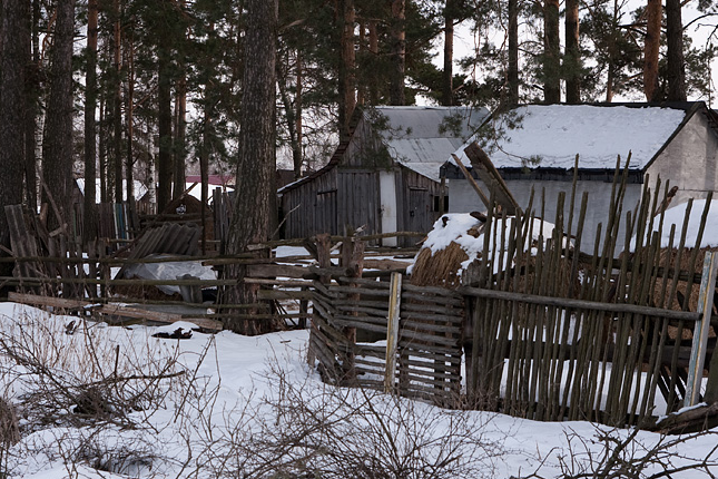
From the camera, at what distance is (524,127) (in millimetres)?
19690

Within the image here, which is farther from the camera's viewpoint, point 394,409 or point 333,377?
point 333,377

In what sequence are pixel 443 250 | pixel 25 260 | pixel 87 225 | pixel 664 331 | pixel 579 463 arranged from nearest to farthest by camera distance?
pixel 579 463 → pixel 664 331 → pixel 443 250 → pixel 25 260 → pixel 87 225

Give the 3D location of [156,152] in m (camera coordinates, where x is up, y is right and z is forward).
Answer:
(4.04, -9.37, 39.34)

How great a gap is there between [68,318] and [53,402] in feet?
14.2

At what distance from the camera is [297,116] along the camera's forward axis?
92.8 feet

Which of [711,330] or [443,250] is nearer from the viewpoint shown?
[711,330]

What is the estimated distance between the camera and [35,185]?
2088 centimetres

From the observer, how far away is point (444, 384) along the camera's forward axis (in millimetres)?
7163

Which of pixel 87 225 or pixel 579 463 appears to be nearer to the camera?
pixel 579 463

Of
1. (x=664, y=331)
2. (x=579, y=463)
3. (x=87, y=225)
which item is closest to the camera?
(x=579, y=463)

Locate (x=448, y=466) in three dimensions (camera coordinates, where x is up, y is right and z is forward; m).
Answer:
(-1.30, 0.51, 4.98)

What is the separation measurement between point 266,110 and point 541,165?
357 inches

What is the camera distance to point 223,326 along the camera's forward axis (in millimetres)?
10396

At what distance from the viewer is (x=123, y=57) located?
94.0 feet

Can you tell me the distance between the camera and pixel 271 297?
998 centimetres

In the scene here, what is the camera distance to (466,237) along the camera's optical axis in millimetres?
7442

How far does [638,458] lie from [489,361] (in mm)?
1970

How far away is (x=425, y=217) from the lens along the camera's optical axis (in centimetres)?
2437

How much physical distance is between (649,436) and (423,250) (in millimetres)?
2582

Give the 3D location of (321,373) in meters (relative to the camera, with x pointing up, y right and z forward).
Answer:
(-1.29, -0.37, 8.26)

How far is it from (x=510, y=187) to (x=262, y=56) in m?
9.71

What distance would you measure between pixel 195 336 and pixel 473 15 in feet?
20.8
